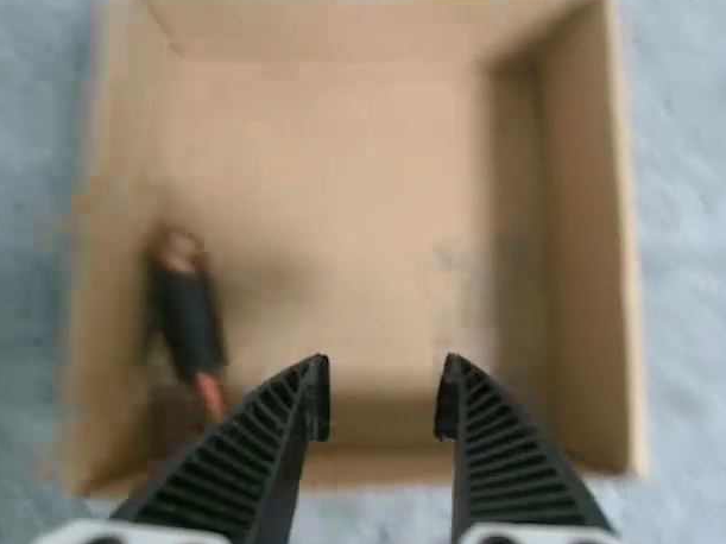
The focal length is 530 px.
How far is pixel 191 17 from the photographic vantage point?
0.186 m

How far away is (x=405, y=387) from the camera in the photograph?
7.38 inches

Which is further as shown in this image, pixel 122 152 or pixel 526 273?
pixel 526 273

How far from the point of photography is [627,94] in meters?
0.210

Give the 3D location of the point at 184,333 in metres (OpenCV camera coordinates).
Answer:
(-0.057, 0.020, 0.173)

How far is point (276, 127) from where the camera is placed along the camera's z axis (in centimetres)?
20.3

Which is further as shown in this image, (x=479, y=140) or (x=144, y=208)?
(x=479, y=140)

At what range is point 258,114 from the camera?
204 mm

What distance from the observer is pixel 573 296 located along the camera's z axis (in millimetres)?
174

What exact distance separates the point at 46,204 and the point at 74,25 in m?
0.072

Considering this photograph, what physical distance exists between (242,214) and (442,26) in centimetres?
9.9

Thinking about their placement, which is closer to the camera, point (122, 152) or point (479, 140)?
point (122, 152)

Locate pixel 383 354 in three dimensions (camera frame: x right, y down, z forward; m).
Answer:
(0.007, 0.029, 0.189)

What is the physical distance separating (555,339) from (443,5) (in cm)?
12.1

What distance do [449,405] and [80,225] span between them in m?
0.106

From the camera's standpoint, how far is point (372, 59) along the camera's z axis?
0.685 feet

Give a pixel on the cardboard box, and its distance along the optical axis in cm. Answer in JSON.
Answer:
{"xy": [575, 223], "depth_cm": 17.4}

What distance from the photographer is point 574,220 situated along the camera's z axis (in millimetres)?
174

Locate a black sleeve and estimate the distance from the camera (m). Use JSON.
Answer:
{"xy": [184, 317], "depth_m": 0.173}
